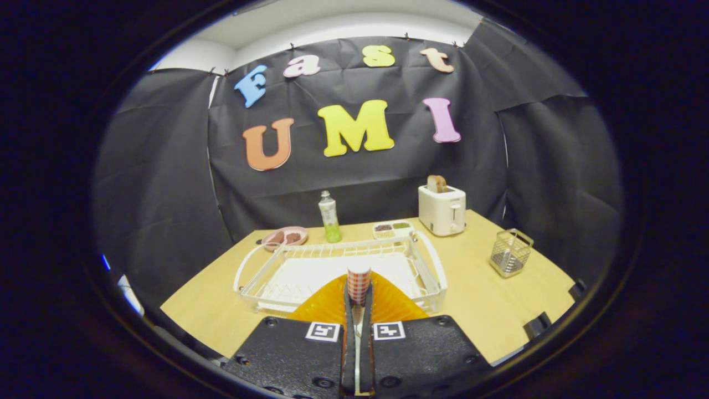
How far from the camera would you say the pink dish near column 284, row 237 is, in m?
0.705 m
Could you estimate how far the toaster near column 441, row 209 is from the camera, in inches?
22.3 in
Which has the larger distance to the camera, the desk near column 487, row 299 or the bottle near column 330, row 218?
The bottle
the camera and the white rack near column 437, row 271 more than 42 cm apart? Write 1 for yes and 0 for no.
0
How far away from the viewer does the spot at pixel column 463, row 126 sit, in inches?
30.1 in
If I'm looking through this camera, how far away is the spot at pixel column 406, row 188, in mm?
856 mm
